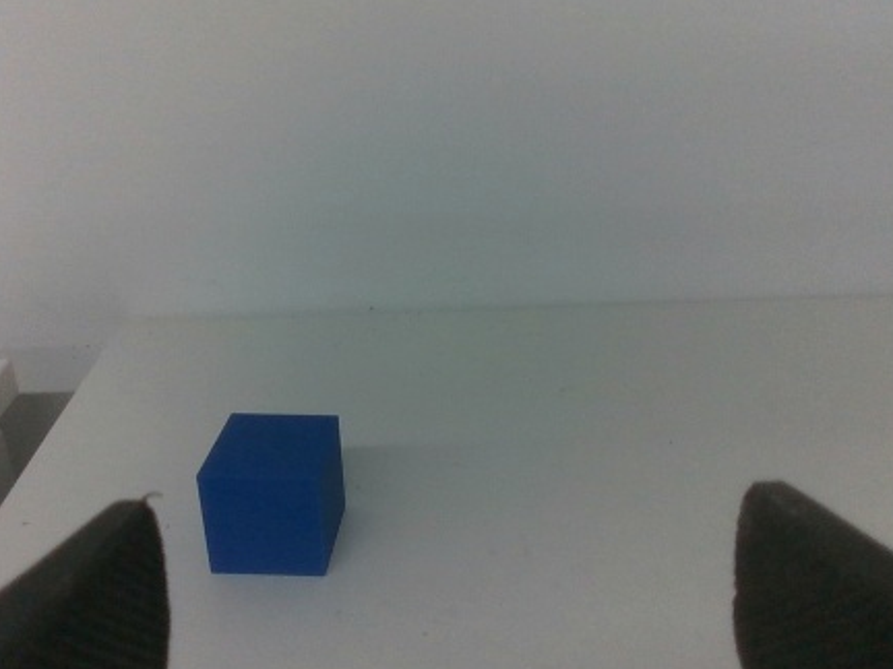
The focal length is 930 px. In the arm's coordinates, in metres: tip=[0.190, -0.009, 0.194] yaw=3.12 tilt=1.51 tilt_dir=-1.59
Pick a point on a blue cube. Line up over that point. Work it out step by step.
Blue cube: pixel (271, 490)
Going straight down, the gripper lands: below the image
Error right in the image: about -0.067 m
Error up in the image: about 0.224 m
Image right, in the arm's axes = (cos(yaw), sin(yaw)) = (cos(3.12), sin(3.12)) = (-1.000, 0.022)
Image up, in the arm's axes = (-sin(yaw), cos(yaw)) = (-0.022, -1.000)
Move = error right * image right + error up * image up = -0.067 * (-1.000, 0.022) + 0.224 * (-0.022, -1.000) = (0.062, -0.225) m
New position = tip + move = (0.190, -0.009) + (0.062, -0.225) = (0.252, -0.234) m
Distance to move = sqrt(0.062^2 + (-0.225)^2) = 0.233 m
Lined up already (within 0.02 m)? 0.233 >= 0.02, so no
